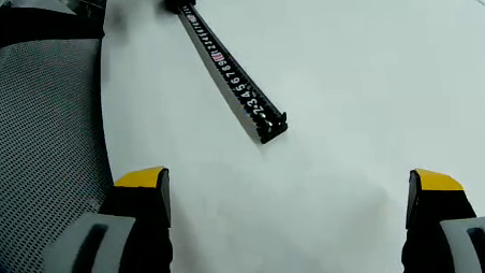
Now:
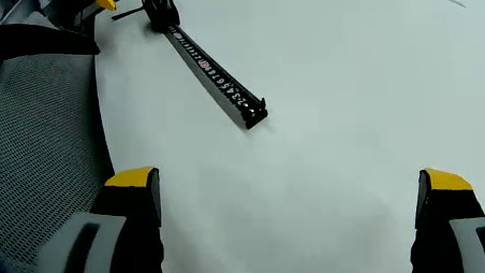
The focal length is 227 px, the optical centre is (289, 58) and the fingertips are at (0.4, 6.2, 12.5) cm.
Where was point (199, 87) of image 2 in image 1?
[209, 82]
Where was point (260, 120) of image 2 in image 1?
[277, 135]
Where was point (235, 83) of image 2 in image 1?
[252, 85]
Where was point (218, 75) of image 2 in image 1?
[233, 73]
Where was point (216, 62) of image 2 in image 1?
[231, 56]
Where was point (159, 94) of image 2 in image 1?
[165, 84]
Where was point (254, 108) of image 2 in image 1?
[273, 121]
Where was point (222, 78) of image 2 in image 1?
[237, 78]
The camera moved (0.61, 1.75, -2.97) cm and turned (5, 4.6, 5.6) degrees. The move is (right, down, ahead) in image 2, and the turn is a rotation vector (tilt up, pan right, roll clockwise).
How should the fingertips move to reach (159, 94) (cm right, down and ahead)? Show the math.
In image 1: (165, 84)
Lens distortion: significant, but it mostly cancels in the depth
With the camera's turn undone = (165, 84) rotated by (-5, -4.6, -5.6) degrees = (142, 120)
Disparity in y = 120 − 94 = 26 px
Pixels from centre = 120 − 58 = 62 px
Depth = (focal length × move down − pixels from centre × move ahead) ÷ disparity = (227 × 1.75 − 62 × (-2.97)) ÷ 26 = (397.25 − (-184.14)) ÷ 26 = 581.39 ÷ 26 = 22.4 cm
Right of the camera ≈ -14.7 cm
Down from the camera ≈ 3.9 cm
Offset = (right, down, depth) − fingertips = (-14.7, 3.9, 22.4) − (0.4, 6.2, 12.5) = (-15.1, -2.3, 9.9) cm
Between the fingers? no
